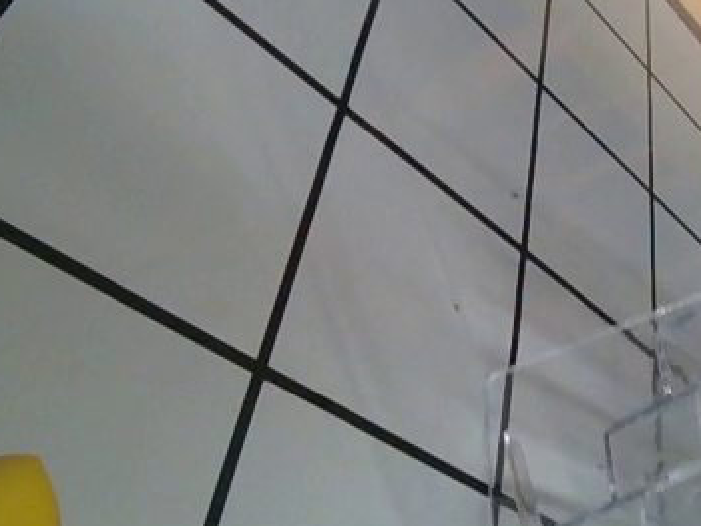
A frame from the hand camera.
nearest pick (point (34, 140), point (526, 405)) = point (34, 140)
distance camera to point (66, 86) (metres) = 0.20
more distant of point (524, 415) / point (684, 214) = point (684, 214)
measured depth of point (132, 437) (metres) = 0.19
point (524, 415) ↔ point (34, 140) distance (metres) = 0.19
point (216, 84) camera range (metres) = 0.24
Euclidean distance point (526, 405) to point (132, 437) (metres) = 0.15
